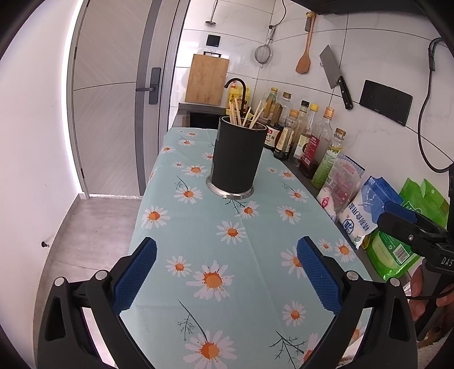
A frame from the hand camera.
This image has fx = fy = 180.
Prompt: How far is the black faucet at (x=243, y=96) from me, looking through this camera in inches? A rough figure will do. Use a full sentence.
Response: Judging by eye, the black faucet at (x=243, y=96) is 40 inches from the camera.

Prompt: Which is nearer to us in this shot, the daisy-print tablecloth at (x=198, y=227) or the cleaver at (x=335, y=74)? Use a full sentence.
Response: Weighing the daisy-print tablecloth at (x=198, y=227) against the cleaver at (x=335, y=74) for camera distance, the nearer is the daisy-print tablecloth.

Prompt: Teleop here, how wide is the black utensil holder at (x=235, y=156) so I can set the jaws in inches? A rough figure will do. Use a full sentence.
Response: The true width of the black utensil holder at (x=235, y=156) is 4 inches.

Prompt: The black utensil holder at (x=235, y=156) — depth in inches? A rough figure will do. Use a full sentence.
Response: Looking through the camera, the black utensil holder at (x=235, y=156) is about 14 inches away.

